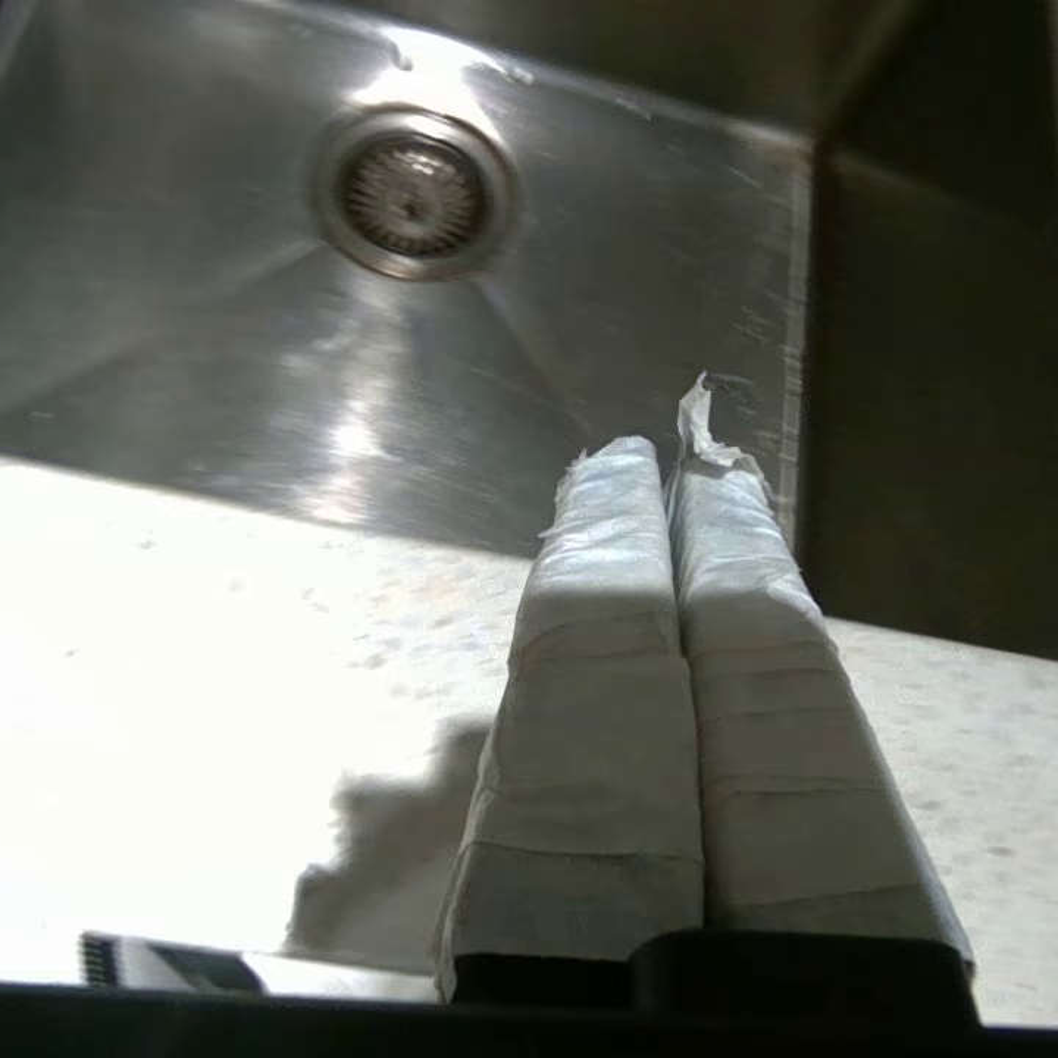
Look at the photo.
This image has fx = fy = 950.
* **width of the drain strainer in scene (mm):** 110
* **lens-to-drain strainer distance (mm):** 556
